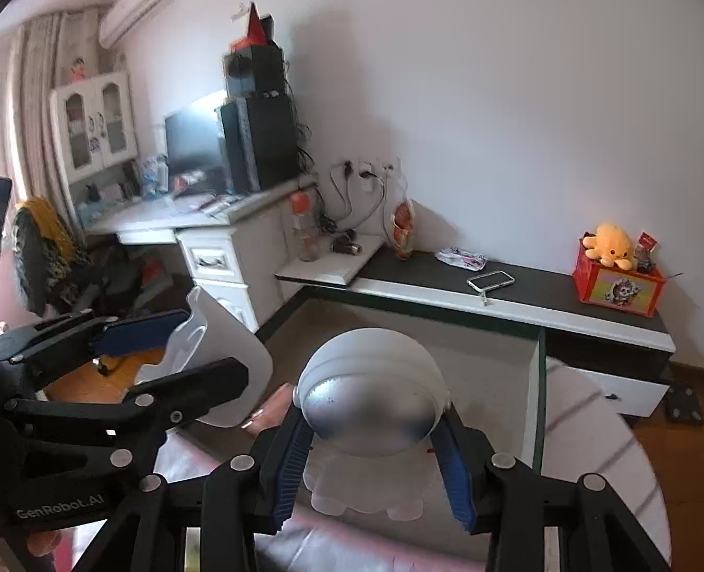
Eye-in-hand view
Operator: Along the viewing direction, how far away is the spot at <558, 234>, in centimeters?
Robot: About 100 cm
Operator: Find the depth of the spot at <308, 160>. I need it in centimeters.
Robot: About 129 cm
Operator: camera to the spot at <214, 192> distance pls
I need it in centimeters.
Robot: About 125 cm
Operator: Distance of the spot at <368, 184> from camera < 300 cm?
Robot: Yes
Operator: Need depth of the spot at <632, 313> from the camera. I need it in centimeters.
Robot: About 79 cm
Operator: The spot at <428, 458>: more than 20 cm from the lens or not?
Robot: No
